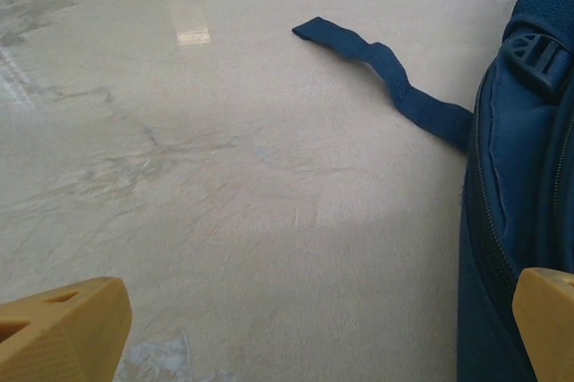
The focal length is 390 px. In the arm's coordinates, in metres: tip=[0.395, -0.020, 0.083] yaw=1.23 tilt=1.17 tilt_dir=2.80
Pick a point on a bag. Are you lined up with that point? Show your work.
Bag: at (547, 139)
Spot straight below the gripper: (315, 357)
Gap right in the image ≈ 0.103 m
Gap up in the image ≈ 0.081 m
Image right, in the arm's axes = (cos(yaw), sin(yaw)) = (cos(1.23), sin(1.23)) = (0.334, 0.942)
Image up, in the arm's axes = (-sin(yaw), cos(yaw)) = (-0.942, 0.334)
Move = gap right × image right + gap up × image up = 0.103 × (0.334, 0.942) + 0.081 × (-0.942, 0.334) = (-0.042, 0.124) m
Target = tip + move = (0.395, -0.020) + (-0.042, 0.124) = (0.353, 0.104) m
Distance to move = √((-0.042)² + 0.124²) = 0.131 m
Lined up (within 0.02 m)? 0.131 ≥ 0.02, so no
